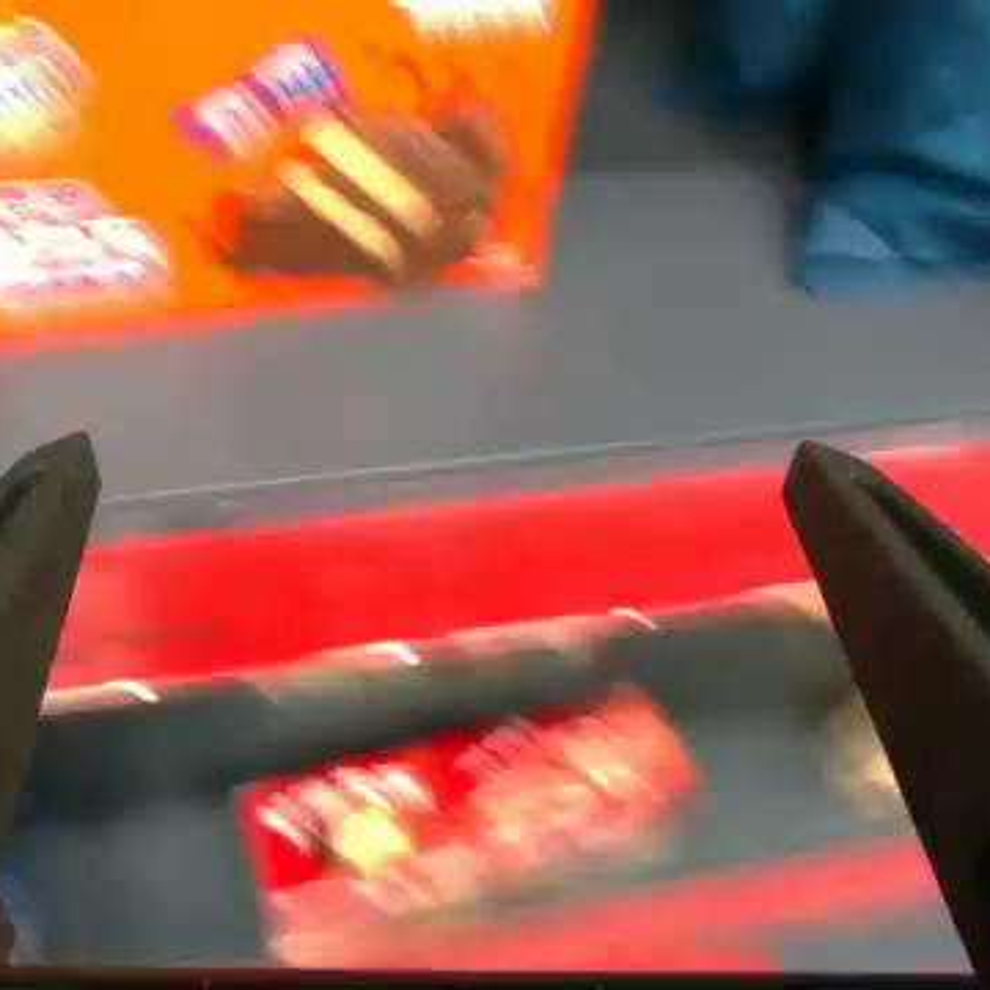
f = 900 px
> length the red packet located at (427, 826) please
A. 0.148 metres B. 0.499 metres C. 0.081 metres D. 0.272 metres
D.
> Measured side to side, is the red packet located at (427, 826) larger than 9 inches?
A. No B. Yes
A.
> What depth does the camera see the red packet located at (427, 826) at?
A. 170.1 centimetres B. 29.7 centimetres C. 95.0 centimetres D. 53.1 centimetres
D.
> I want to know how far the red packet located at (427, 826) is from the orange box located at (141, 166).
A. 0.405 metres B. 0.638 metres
A.
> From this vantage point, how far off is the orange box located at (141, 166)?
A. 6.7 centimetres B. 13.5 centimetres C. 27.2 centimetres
C.
